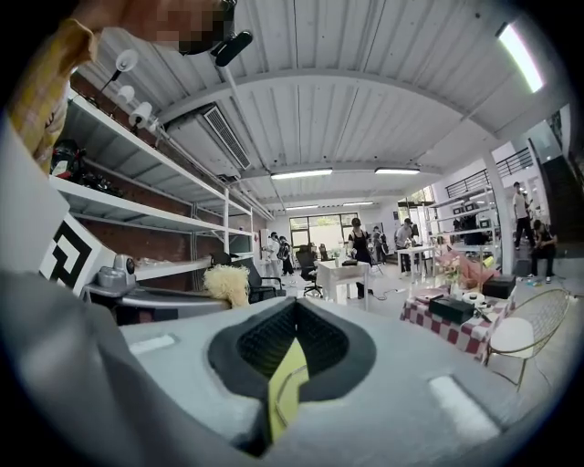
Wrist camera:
Guess how far pixel (x=229, y=304) is from the lens. Measure in cm. Answer in JSON.
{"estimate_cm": 14}
From the camera, how far is pixel (x=321, y=146)? Measure in cm. Answer in JSON.
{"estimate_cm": 238}
Let me check the distance from pixel (x=385, y=169) to pixel (x=230, y=223). Measure in cm. Answer in JSON.
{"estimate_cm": 356}
Find the distance between pixel (x=277, y=254) and the camera. Measure in cm. Answer in JSON.
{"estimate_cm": 392}
If I'm looking through this camera, how far away is pixel (x=385, y=169)? Measure in cm. Answer in JSON.
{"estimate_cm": 251}
how far is it pixel (x=277, y=254) to pixel (x=395, y=265)
Measure in cm. Answer in JSON.
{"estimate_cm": 418}
How far back is pixel (x=395, y=265) relative to pixel (x=187, y=182), as seen by the camera? Measure in cm. Answer in JSON.
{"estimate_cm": 307}
For this image, is pixel (x=230, y=223) less than 200 cm away from the camera? Answer in JSON.
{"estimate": false}
